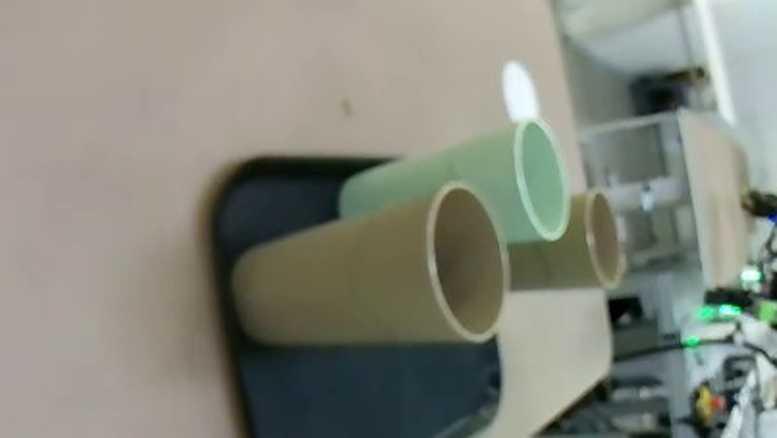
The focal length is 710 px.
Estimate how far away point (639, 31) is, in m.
3.538
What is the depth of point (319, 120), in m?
0.524
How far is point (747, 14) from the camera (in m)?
3.601
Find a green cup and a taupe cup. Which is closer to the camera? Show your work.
Green cup: at (511, 166), depth ≈ 44.8 cm
Taupe cup: at (413, 273), depth ≈ 35.0 cm
Depths: 35.0 < 44.8
Closer to the camera: taupe cup
